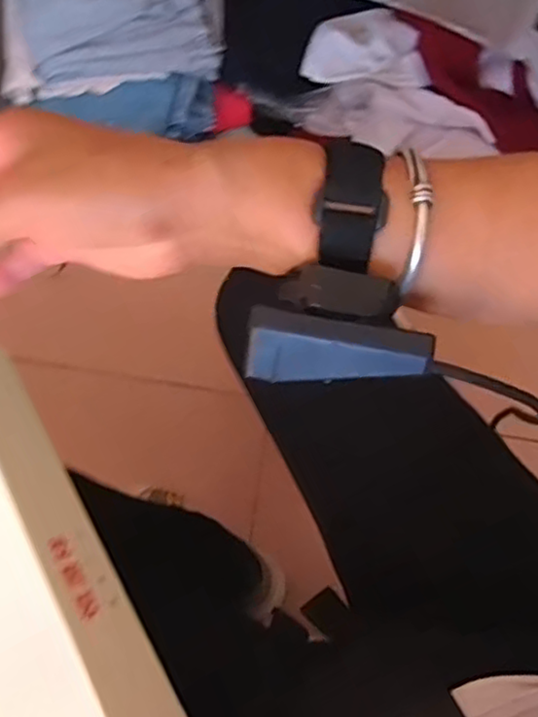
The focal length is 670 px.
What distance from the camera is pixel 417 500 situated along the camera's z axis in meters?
0.491

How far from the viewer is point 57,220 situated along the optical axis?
24.9 cm

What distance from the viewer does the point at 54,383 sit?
0.865 m

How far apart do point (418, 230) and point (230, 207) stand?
2.83 inches

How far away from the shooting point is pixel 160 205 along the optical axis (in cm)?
25.0

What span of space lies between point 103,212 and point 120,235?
11 millimetres

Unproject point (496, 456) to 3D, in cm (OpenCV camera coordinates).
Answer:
(16.2, 6.9, 49.1)

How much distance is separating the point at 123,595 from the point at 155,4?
63.5 cm

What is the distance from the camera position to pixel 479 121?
0.819 m

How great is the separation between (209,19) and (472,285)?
0.627 meters

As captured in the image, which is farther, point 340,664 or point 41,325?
point 41,325

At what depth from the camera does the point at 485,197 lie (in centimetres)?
25.1

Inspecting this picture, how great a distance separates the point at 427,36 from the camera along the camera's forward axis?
80.5cm

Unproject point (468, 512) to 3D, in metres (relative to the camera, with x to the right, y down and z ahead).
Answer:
(0.139, 0.108, 0.483)

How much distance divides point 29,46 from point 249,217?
642mm

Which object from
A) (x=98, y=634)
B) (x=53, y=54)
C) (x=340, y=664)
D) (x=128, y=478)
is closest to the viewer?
(x=98, y=634)

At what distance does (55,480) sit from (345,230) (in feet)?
0.821

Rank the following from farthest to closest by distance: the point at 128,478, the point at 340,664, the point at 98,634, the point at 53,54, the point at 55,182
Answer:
1. the point at 128,478
2. the point at 53,54
3. the point at 340,664
4. the point at 98,634
5. the point at 55,182

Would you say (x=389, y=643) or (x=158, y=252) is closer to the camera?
(x=158, y=252)

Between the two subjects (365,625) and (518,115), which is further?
(518,115)

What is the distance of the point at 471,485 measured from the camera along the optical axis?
0.487 metres

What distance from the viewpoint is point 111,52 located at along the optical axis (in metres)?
0.731

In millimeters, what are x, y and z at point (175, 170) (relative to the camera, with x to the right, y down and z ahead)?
(-35, -71, 247)
